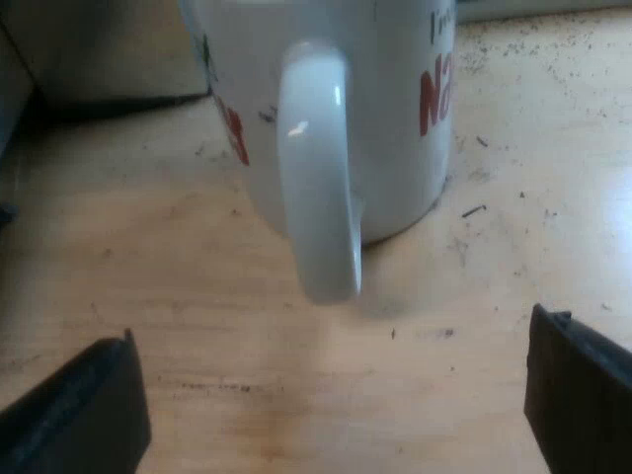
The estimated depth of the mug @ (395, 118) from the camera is 17.9 centimeters.
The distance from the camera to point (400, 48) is 16.2 centimeters.
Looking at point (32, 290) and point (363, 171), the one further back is point (32, 290).
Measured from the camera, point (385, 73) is 16.5 centimeters away.
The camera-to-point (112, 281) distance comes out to 22.6 centimeters.
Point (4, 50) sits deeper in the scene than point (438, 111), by 6.7 centimeters.
